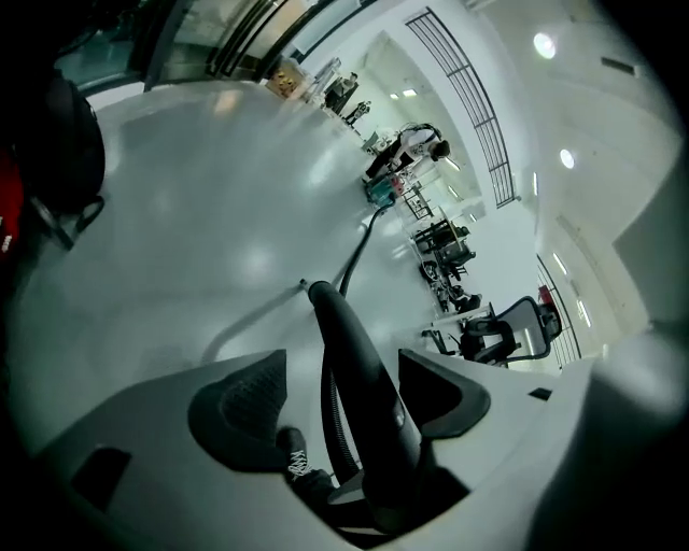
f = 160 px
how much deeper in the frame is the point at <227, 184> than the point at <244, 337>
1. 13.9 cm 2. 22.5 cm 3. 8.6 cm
1.
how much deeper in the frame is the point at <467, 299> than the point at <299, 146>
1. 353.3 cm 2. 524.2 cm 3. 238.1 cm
3.
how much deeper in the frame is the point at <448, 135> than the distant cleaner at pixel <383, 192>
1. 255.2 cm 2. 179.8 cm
2.
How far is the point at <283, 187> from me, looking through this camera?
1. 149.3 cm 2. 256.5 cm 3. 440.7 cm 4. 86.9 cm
4.
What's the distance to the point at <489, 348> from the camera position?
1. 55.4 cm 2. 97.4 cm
2.
